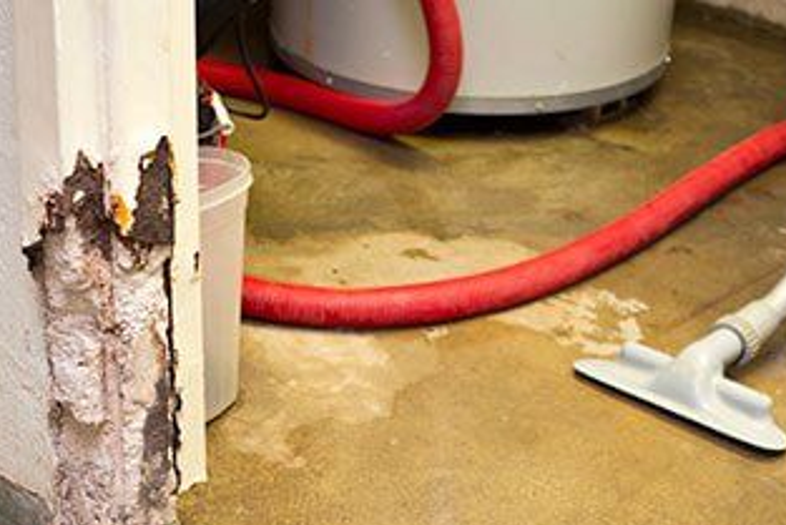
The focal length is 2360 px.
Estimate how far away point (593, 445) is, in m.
3.029
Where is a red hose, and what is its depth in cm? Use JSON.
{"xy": [526, 272], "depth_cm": 335.3}
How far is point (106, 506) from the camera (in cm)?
249.5
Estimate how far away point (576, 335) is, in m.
3.305
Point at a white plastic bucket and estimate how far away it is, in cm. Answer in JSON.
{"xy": [222, 270], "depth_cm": 288.3}
